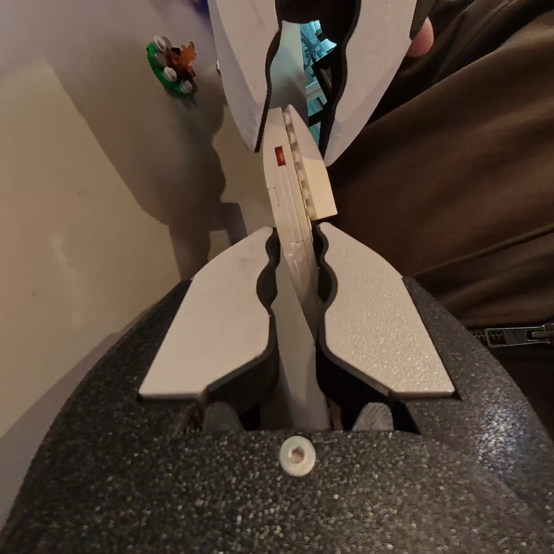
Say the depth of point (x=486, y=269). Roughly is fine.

~8 inches

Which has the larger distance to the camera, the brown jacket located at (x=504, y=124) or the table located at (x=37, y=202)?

the brown jacket

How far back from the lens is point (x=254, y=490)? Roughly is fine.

~2 inches

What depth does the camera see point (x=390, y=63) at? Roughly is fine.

~4 inches

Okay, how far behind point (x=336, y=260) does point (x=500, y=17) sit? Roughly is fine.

~4 inches

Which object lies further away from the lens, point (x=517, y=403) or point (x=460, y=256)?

point (x=460, y=256)

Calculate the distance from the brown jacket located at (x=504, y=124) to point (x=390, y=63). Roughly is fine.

~7 inches

